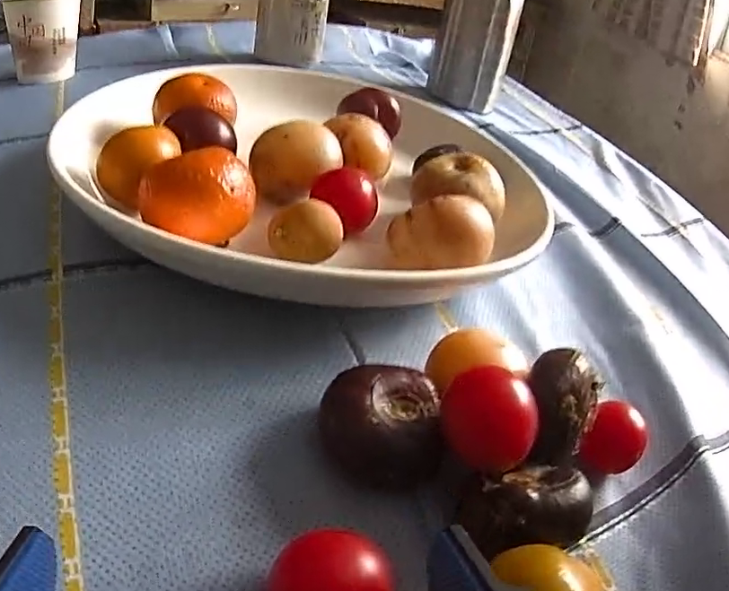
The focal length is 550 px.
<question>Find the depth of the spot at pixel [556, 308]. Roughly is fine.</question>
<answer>approx. 27 centimeters</answer>
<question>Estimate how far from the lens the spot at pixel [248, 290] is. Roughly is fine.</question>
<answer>approx. 19 centimeters</answer>
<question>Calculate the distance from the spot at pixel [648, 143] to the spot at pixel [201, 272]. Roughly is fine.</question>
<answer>approx. 161 centimeters</answer>
